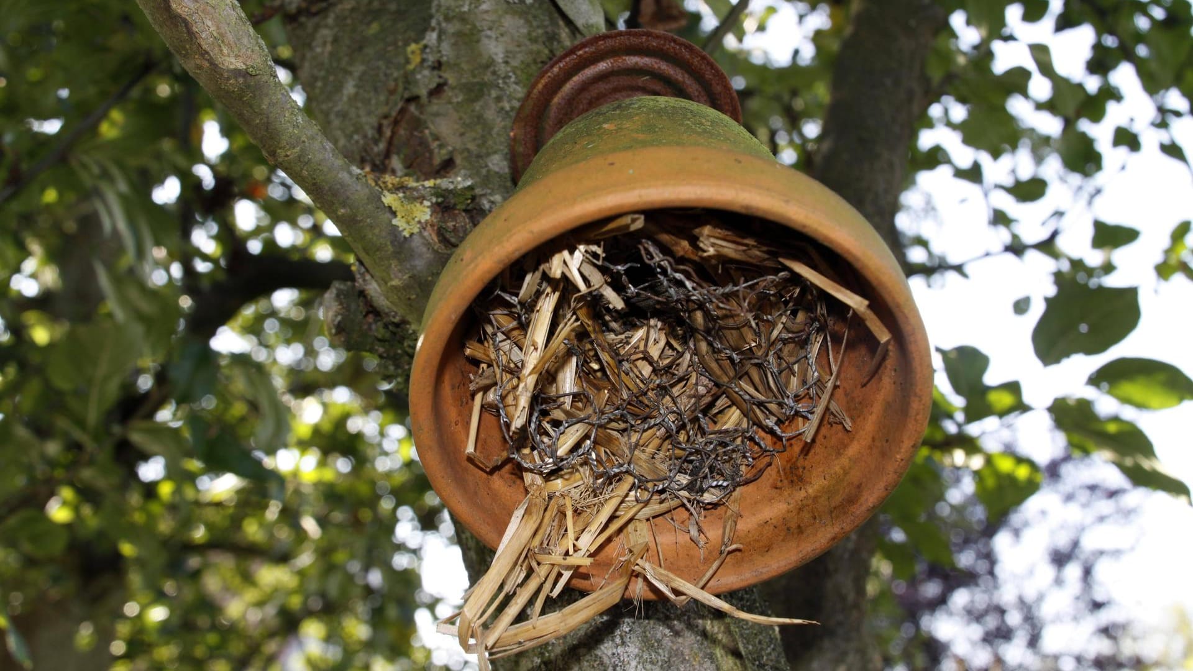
> How wide is the pot rim, so I know how far to open the claw?
5.1 inches
> Tell which is farther away: the pot rim or the hay stuffing.
the hay stuffing
> Say how far the pot rim at [665, 192] is from the hay stuffing at [644, 401].
4.2 inches
> Tell me how far into the scene the rusty metal coil sits, measured from the camera.
16.0 inches
